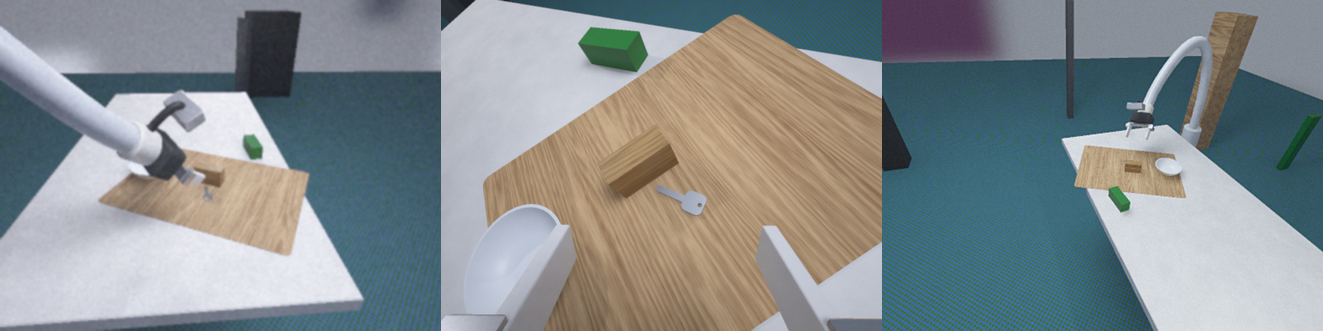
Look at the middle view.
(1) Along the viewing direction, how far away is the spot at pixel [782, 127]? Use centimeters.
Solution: ~21.5 centimeters
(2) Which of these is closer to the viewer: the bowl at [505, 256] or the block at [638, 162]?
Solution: the block
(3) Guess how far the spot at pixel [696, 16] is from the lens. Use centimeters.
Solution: ~146.1 centimeters
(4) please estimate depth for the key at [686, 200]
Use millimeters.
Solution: ~207 millimeters
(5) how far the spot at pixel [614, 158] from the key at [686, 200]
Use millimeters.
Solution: ~75 millimeters
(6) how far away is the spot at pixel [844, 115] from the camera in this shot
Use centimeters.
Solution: ~20.4 centimeters
